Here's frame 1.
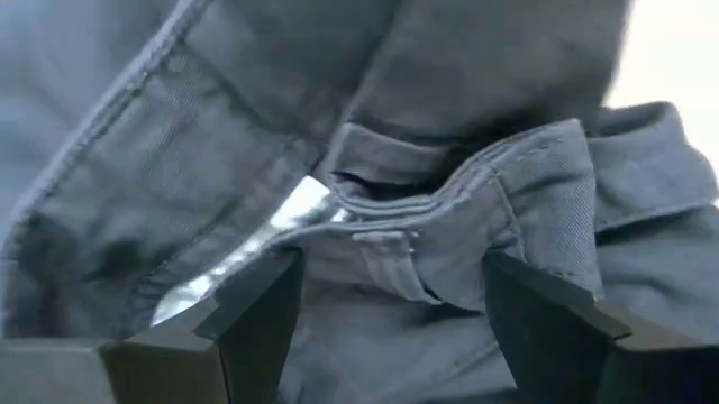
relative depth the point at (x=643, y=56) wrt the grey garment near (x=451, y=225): 0.049 m
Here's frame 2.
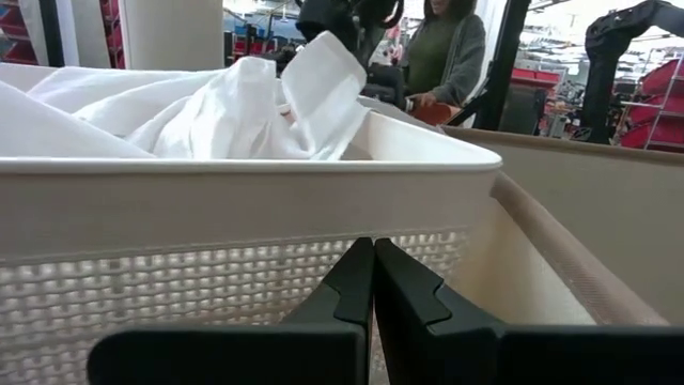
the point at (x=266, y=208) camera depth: 0.113 m
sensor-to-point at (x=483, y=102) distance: 0.742 m
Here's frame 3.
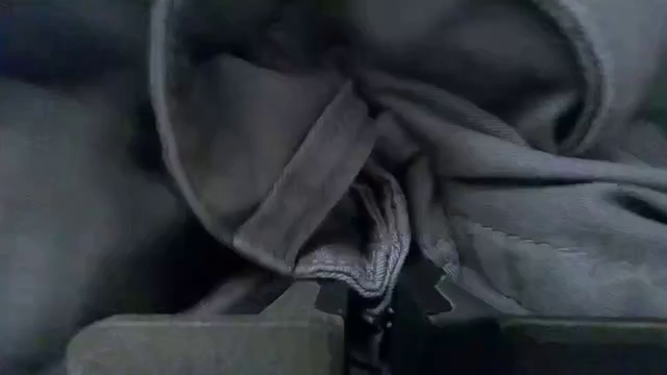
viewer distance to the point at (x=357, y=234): 0.100 m
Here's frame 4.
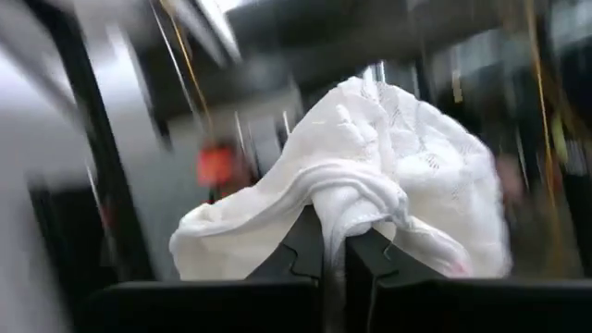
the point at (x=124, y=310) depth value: 0.035 m
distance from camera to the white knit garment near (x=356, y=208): 0.092 m
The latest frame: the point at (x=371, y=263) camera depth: 0.065 m
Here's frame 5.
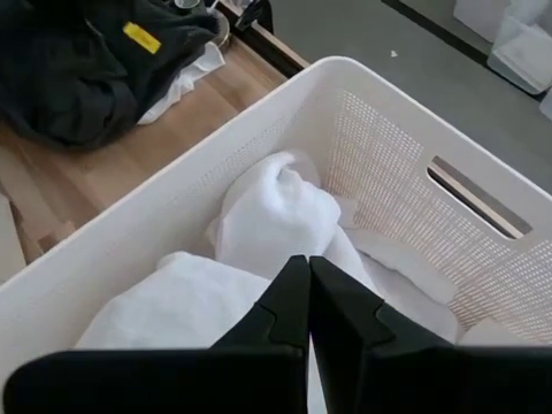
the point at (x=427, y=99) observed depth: 1.622 m
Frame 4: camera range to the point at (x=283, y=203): 0.107 m
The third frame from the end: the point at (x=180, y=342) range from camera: 0.034 m
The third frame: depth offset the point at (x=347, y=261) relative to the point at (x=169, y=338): 0.047 m
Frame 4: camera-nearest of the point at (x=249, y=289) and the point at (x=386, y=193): the point at (x=249, y=289)
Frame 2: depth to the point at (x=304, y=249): 0.125 m
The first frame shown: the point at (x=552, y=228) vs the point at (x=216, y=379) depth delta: 0.042 m
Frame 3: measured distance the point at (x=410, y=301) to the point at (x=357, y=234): 0.039 m
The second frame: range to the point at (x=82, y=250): 0.100 m
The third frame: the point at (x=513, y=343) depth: 0.035 m
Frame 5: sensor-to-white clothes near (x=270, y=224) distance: 0.250 m
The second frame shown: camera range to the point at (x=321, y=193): 0.118 m
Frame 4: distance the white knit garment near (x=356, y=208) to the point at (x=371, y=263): 0.028 m
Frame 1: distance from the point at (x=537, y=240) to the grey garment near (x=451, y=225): 0.025 m
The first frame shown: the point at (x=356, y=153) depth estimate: 0.104 m
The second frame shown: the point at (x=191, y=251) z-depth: 0.110 m
